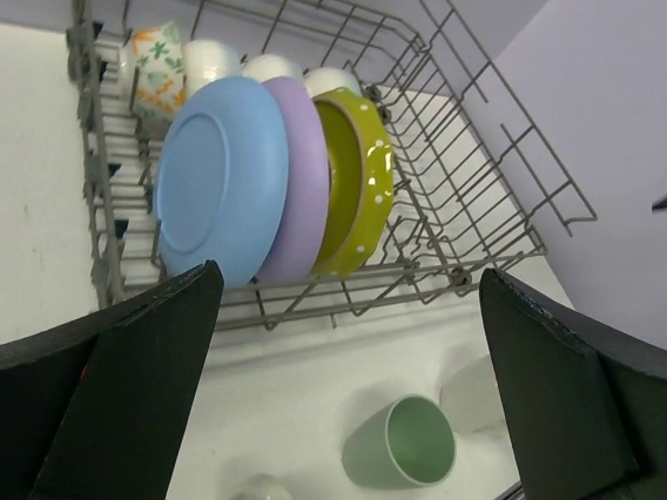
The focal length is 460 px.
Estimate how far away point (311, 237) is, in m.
0.35
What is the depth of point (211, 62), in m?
0.48
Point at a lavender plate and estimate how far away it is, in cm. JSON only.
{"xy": [294, 252], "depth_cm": 35.1}
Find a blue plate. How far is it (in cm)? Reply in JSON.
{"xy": [221, 188], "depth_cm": 34.4}
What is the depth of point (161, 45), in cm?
45.8
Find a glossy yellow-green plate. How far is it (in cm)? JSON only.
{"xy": [359, 148], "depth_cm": 39.1}
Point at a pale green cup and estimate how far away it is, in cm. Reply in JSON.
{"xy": [422, 436], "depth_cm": 45.4}
